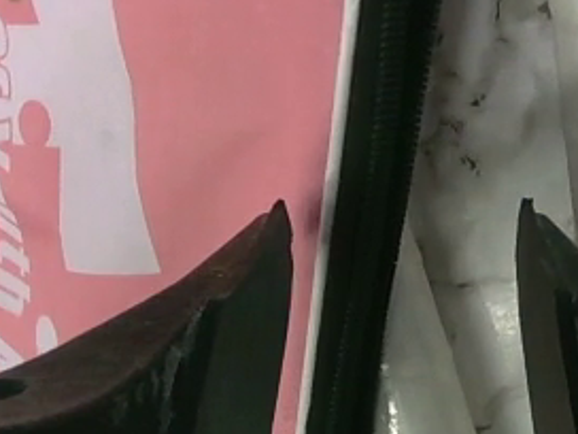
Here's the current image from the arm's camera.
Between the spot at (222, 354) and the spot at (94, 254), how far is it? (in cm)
9.5 centimetres
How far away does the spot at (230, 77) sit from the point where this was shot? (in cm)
15.9 centimetres
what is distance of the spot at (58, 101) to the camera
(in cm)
19.0 centimetres
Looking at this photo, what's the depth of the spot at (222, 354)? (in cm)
10.7 centimetres
